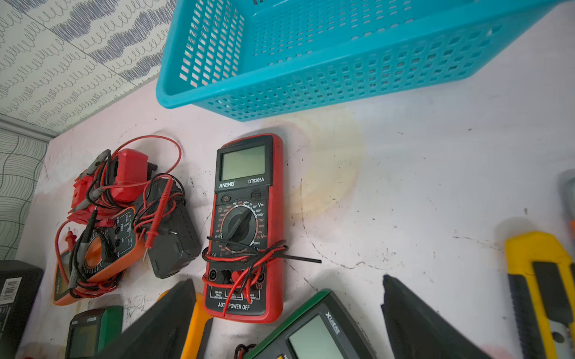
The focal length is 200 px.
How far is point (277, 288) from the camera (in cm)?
20.1
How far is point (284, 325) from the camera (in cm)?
18.5
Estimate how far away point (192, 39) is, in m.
0.27
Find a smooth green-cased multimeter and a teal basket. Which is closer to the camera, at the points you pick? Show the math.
Smooth green-cased multimeter: pixel (320, 333), depth ≈ 17.1 cm
Teal basket: pixel (258, 59), depth ≈ 32.1 cm
Depths: 17.1 < 32.1
Closer: smooth green-cased multimeter
